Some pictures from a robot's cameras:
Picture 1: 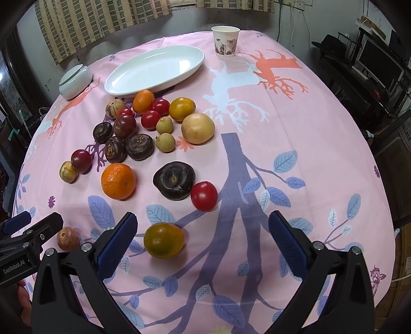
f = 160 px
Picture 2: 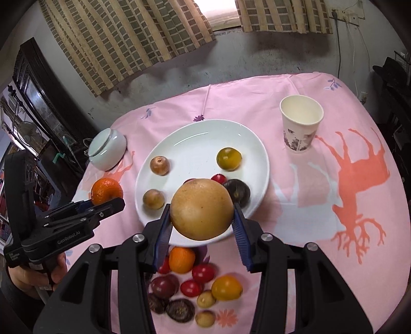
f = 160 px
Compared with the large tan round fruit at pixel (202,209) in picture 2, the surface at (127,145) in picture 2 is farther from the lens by 14 in.
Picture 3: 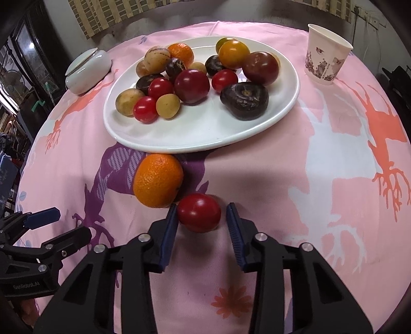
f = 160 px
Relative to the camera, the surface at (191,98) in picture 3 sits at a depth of 6 in.
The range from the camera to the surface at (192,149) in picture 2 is 13 in.
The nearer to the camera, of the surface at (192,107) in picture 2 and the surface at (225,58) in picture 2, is the surface at (192,107) in picture 2.
